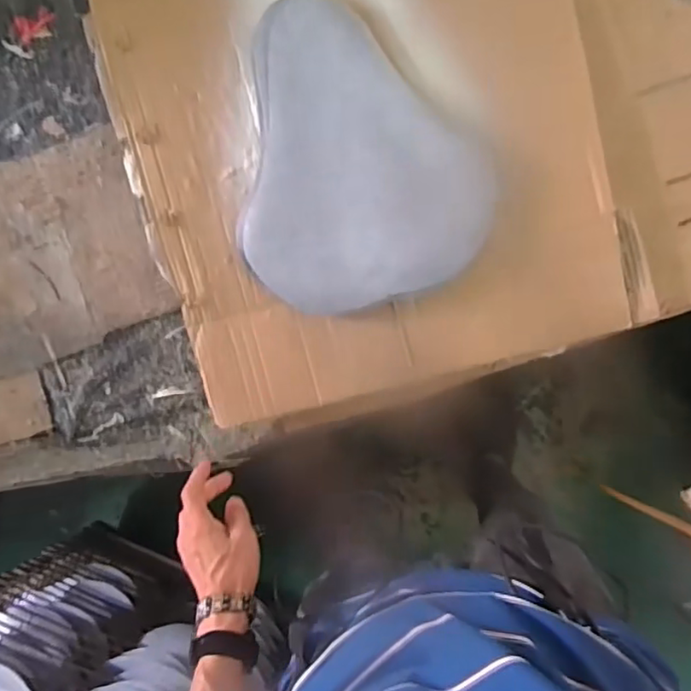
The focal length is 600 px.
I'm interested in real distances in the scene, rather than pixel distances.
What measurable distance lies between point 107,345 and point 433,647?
50.3cm

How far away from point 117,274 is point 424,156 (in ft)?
1.211

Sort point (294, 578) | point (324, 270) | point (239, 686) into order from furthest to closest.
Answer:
point (294, 578) → point (324, 270) → point (239, 686)

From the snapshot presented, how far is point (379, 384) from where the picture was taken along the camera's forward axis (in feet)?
2.227

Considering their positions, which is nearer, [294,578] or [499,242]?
[499,242]

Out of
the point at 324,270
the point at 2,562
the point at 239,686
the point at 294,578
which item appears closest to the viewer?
the point at 239,686

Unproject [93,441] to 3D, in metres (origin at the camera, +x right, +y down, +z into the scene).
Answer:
(-0.303, 0.120, 0.732)

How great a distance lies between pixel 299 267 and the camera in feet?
2.074

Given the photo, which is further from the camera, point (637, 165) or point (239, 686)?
point (637, 165)

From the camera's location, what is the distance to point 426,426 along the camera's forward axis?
1450 mm

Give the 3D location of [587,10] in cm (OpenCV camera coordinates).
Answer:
(25.3, -34.4, 63.9)

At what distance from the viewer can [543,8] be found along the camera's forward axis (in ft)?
2.115

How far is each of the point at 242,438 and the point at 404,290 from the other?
0.873 feet

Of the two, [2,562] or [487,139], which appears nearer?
[487,139]

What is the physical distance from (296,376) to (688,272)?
0.446m

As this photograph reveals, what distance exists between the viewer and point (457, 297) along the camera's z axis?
653mm

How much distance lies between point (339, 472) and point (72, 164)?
903 millimetres

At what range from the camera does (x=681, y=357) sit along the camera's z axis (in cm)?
146.1

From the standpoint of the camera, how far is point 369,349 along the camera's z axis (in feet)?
2.215

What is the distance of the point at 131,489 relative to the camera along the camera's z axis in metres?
1.543

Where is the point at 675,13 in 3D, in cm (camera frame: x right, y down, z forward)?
(35.2, -34.9, 64.9)

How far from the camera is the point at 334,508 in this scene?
4.510 feet

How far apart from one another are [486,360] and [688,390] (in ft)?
3.489
